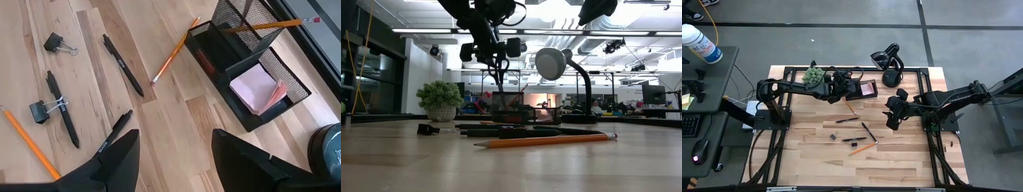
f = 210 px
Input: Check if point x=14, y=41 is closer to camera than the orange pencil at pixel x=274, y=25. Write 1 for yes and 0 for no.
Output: 0
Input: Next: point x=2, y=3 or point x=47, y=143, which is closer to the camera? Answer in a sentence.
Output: The nearer one is point x=47, y=143.
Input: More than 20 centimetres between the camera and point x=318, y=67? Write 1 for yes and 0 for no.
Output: 1
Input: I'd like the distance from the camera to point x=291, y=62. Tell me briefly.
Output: Somewhere near 43.0 centimetres.
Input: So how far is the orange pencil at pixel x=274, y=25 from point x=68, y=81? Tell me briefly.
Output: Around 33.5 centimetres, point to point.
